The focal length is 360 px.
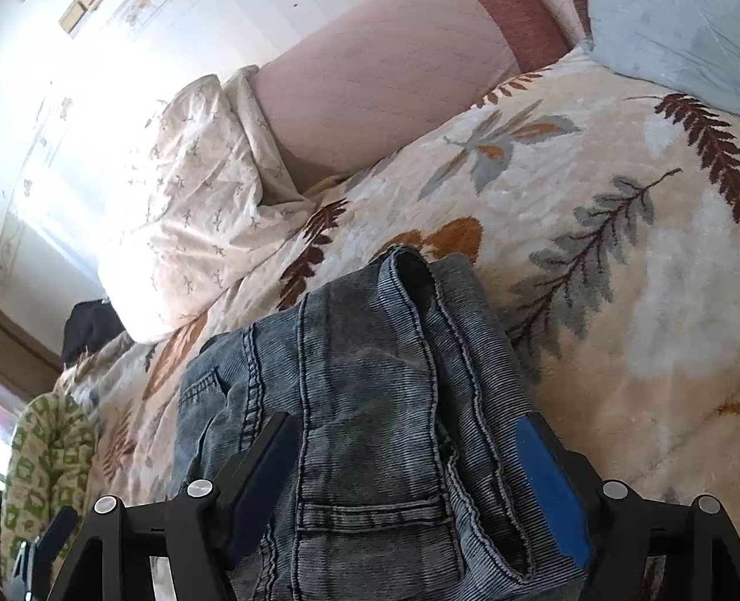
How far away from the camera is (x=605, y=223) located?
0.592ft

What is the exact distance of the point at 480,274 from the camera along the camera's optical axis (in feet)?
0.72

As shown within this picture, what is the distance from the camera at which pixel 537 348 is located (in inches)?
6.60

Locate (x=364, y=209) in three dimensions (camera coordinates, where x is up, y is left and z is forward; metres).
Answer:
(0.093, 0.007, 0.359)

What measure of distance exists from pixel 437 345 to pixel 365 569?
0.360 ft

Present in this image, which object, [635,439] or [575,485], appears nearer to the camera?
[575,485]

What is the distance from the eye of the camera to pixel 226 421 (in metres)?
0.18

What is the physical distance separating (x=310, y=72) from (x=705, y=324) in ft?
1.62

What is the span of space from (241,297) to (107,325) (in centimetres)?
39.5

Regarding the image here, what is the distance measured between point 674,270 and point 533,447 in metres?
0.14

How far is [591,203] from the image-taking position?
0.642 feet

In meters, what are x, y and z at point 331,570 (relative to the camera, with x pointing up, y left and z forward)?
(-0.101, 0.017, 0.106)

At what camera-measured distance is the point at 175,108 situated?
41.2 cm

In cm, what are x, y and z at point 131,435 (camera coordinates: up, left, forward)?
(-17.7, 33.4, 38.6)

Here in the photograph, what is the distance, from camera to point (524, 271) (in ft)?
0.66

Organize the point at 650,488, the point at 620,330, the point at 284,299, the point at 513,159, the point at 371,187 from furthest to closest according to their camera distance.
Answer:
the point at 371,187 → the point at 284,299 → the point at 513,159 → the point at 620,330 → the point at 650,488

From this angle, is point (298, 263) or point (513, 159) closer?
point (513, 159)

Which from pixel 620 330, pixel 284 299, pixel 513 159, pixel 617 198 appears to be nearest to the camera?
pixel 620 330

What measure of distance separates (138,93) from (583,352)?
0.89 meters

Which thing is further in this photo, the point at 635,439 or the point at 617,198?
the point at 617,198

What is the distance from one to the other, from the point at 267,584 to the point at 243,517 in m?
0.08

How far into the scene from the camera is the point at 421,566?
0.10 meters

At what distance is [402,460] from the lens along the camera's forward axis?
138mm
